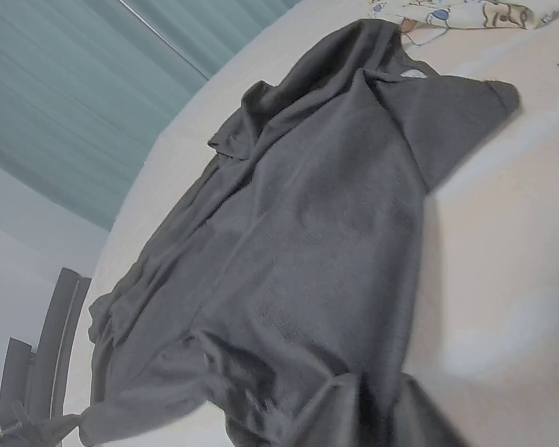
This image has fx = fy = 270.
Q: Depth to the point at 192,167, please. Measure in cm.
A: 45.6
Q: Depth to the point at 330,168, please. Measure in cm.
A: 16.9
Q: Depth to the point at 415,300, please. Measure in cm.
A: 11.2
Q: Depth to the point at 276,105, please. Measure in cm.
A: 26.1
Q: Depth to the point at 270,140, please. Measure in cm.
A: 24.8
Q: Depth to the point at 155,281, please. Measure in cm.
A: 30.7
